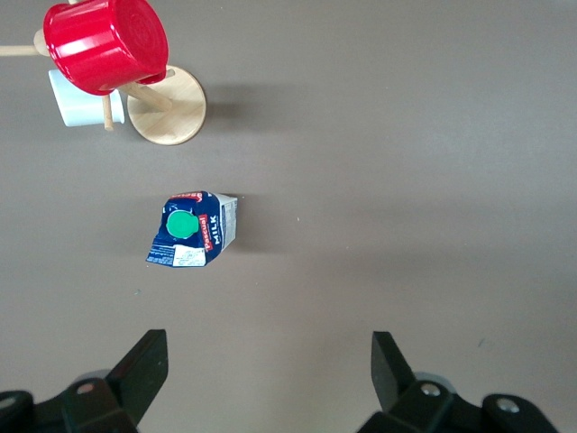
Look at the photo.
Seen from the camera, the table at pixel (270, 370) lies at a depth of 0.637 m.
The direct distance between the point at (398, 148) and the point at (490, 55) works out to 0.208 m.
From where the picture was taken, the point at (309, 101) is about 0.571 m away.
The distance between the camera and the point at (490, 55) comes out to 0.562 m.
